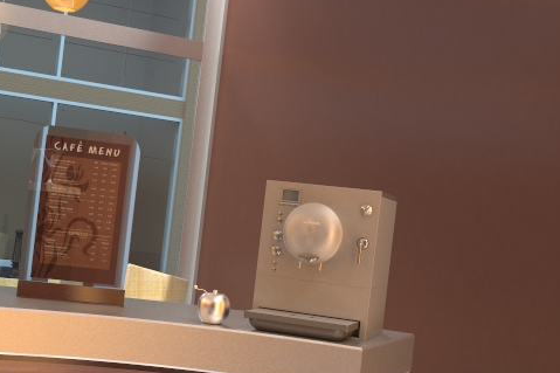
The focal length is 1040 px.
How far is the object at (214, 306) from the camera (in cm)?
234.5
